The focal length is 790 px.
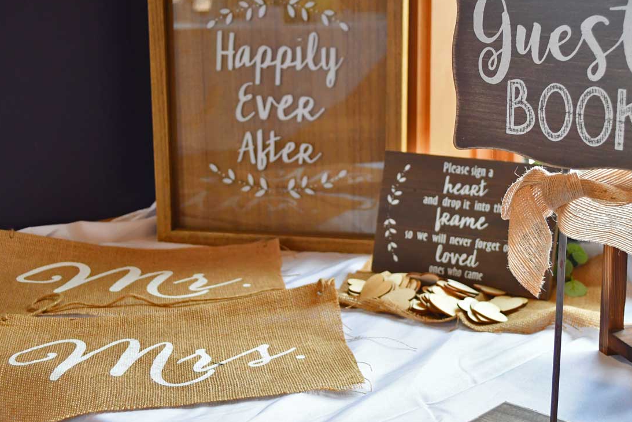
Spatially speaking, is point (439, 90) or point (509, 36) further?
point (439, 90)

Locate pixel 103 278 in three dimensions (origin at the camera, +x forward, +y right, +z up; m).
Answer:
(1.21, -0.32, -0.10)

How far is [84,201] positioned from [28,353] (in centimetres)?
59

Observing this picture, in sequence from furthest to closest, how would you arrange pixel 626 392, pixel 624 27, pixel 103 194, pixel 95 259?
pixel 103 194 > pixel 95 259 > pixel 626 392 > pixel 624 27

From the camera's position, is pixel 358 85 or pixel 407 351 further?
pixel 358 85

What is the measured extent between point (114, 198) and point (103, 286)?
1.34 feet

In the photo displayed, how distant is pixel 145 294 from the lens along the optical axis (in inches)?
44.9

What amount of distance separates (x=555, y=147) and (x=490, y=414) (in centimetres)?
26

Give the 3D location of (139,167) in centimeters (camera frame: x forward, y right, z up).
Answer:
(158, -35, 9)

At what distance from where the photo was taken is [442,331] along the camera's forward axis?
101 centimetres

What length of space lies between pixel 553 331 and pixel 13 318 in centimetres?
69

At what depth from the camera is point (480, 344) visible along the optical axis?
3.18ft

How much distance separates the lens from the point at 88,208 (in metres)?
1.51

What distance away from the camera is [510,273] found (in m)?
1.13

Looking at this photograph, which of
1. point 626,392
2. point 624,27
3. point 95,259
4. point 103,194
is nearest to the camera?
point 624,27

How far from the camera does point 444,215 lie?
3.96 ft

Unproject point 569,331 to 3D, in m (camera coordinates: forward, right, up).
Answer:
(1.00, 0.32, -0.15)

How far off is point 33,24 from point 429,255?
2.59 feet

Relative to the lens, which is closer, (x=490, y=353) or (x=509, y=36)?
(x=509, y=36)

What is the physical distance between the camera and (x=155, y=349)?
96 cm

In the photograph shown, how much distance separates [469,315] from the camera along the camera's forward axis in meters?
1.03

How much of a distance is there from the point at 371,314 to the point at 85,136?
2.31ft

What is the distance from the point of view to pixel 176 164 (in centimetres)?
143
